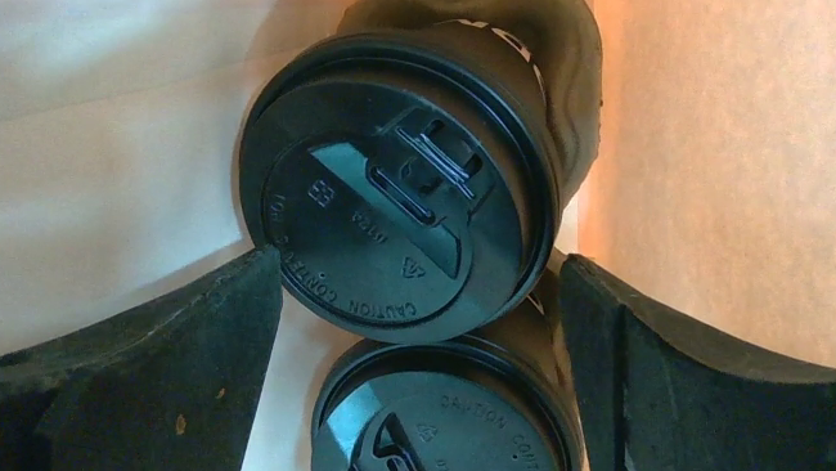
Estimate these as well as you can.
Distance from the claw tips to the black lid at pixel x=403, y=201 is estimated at 2.8 centimetres.
